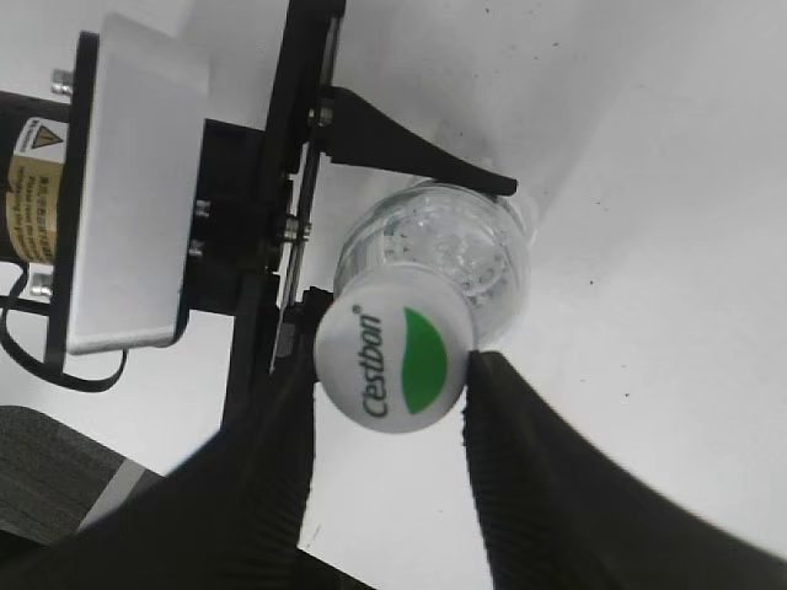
From the gripper's perspective, how far above or below its aim is the bottle shoulder at pixel (461, 252)?

That's 0.7 centimeters up, gripper frame.

Forward distance along the gripper's axis, fingertips to the bottle shoulder at pixel (461, 252)?

6.0 centimeters ahead.

Relative move from jaws to the white cap at pixel (394, 354)?

It needs 0.1 centimeters to the right, 1.3 centimeters up and 0.3 centimeters back.

From the wrist camera, does the bottle shoulder at pixel (461, 252) show up left or right of the gripper?

Going by the photo, right.

